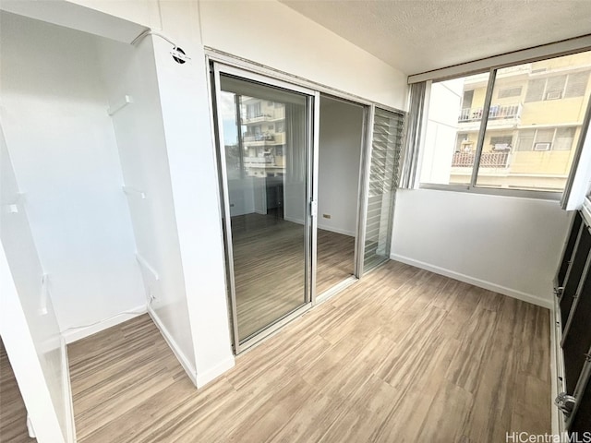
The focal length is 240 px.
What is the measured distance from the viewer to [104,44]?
5.54ft

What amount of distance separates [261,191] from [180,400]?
158cm

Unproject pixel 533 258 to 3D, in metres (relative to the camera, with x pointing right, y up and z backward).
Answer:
(2.44, -0.38, -2.45)

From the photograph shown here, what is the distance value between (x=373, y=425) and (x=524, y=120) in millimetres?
3074

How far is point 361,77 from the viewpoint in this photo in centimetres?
227

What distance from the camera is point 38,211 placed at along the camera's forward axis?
175 centimetres

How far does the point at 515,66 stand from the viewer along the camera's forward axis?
2.38 meters

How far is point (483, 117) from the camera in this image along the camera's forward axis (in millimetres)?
2598

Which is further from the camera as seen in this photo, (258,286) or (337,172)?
(337,172)

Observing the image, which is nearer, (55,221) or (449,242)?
(55,221)

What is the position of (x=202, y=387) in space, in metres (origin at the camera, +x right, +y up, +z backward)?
(-0.63, -1.12, -1.62)

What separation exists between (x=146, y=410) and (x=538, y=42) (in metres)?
4.11

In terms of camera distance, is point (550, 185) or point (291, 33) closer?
point (291, 33)

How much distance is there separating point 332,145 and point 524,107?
2732 millimetres

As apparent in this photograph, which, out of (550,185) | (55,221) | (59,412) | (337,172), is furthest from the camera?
(337,172)

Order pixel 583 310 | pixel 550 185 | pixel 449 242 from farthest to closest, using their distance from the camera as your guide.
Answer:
pixel 449 242, pixel 550 185, pixel 583 310

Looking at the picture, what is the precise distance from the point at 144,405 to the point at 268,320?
101 centimetres

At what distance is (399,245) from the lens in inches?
139

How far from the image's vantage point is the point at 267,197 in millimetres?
2143

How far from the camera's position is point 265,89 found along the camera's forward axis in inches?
67.9

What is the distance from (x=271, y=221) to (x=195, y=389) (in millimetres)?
1377

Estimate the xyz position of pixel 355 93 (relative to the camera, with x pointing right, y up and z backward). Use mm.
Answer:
(558, 1198, -2236)

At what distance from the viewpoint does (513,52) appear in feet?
7.38
